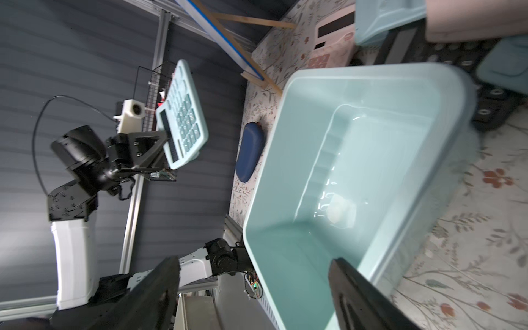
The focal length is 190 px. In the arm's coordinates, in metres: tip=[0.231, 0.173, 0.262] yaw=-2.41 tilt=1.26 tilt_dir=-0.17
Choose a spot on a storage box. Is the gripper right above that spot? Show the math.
Storage box: at (357, 160)
Spot straight below the gripper: (381, 260)
Error right in the picture ≈ -0.084 m
Error up in the picture ≈ 0.133 m
Picture right, in the arm's axes = (cos(yaw), sin(yaw)) = (cos(-2.41), sin(-2.41)) = (-0.744, -0.668)
Picture up, in the arm's axes = (-sin(yaw), cos(yaw)) = (0.668, -0.744)
Move = error right × picture right + error up × picture up = -0.084 × (-0.744, -0.668) + 0.133 × (0.668, -0.744) = (0.151, -0.043) m
New position = tip + move = (0.231, 0.173) + (0.151, -0.043) = (0.382, 0.130) m
Length of the move = √(0.151² + (-0.043)²) = 0.157 m
Lined up (within 0.02 m)? 0.157 ≥ 0.02, so no
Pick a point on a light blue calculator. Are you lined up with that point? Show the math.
Light blue calculator: at (182, 120)
Spot straight below the gripper: (381, 260)
Error right in the picture ≈ -0.175 m
Error up in the picture ≈ 0.173 m
Picture right, in the arm's axes = (cos(yaw), sin(yaw)) = (cos(-2.41), sin(-2.41)) = (-0.744, -0.668)
Picture up, in the arm's axes = (-sin(yaw), cos(yaw)) = (0.668, -0.744)
Move = error right × picture right + error up × picture up = -0.175 × (-0.744, -0.668) + 0.173 × (0.668, -0.744) = (0.246, -0.012) m
New position = tip + move = (0.231, 0.173) + (0.246, -0.012) = (0.477, 0.161) m
Length of the move = √(0.246² + (-0.012)²) = 0.246 m
Lined up (within 0.02 m)? 0.246 ≥ 0.02, so no
